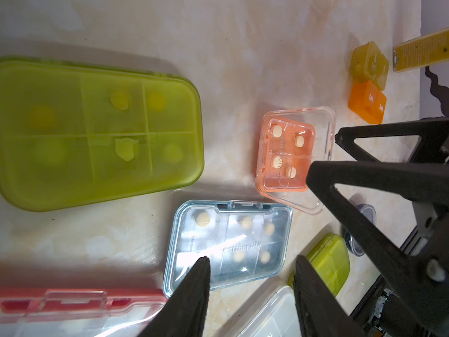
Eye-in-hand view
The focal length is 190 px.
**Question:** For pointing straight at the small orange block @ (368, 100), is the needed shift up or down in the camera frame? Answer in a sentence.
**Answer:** To point right at the small orange block @ (368, 100), the image-frame shift for the gripper is up.

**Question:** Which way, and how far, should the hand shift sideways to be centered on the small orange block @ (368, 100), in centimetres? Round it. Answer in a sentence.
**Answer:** Seen from the wrist camera, the small orange block @ (368, 100) is offset from the fingertips by 16 centimetres right.

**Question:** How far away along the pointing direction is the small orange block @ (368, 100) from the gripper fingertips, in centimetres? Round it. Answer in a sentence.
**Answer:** The gripper's remaining advance to be level with the small orange block @ (368, 100) is 20 centimetres.

